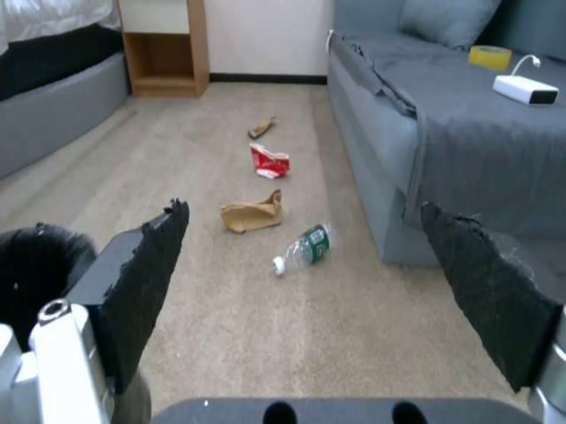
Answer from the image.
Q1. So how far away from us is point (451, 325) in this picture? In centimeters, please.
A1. around 63.9 centimeters

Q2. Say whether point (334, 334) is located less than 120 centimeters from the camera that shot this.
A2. yes

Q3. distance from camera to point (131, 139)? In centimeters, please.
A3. around 128.8 centimeters

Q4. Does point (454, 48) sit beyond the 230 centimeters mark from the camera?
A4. no

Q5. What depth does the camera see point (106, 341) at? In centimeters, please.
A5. around 7.0 centimeters

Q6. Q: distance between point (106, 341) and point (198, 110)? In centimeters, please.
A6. around 165.0 centimeters

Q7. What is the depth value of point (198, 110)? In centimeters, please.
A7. around 159.6 centimeters

